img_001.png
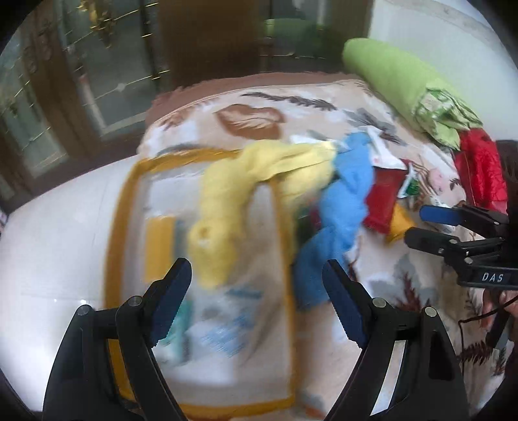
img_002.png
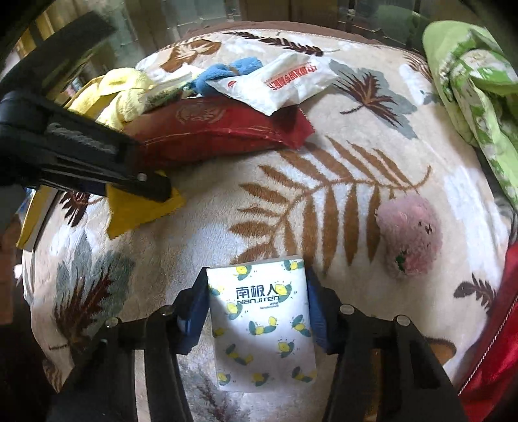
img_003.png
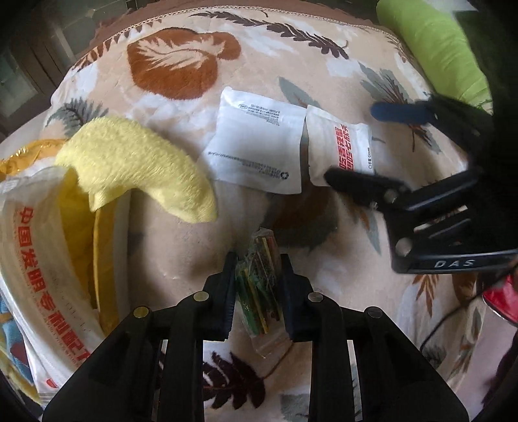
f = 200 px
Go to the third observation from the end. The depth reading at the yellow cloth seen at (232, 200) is 19.9 cm.
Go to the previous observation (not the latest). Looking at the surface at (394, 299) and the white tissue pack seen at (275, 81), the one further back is the white tissue pack seen at (275, 81).
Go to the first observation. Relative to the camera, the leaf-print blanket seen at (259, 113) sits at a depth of 34.2 cm.
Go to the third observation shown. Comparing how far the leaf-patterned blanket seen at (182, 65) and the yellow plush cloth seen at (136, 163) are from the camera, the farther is the leaf-patterned blanket.
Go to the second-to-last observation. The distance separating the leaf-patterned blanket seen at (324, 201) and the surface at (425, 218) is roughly 7.2 cm.
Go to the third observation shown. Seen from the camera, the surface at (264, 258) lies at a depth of 10.2 cm.
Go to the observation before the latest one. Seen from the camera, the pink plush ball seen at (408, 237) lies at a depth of 9.5 cm.
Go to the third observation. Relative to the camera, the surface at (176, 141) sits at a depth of 12.7 cm.
